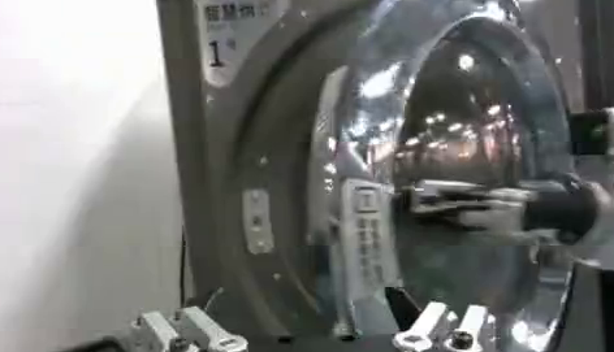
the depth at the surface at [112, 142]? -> 125.9 centimeters
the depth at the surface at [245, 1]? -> 55.4 centimeters
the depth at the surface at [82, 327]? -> 118.3 centimeters
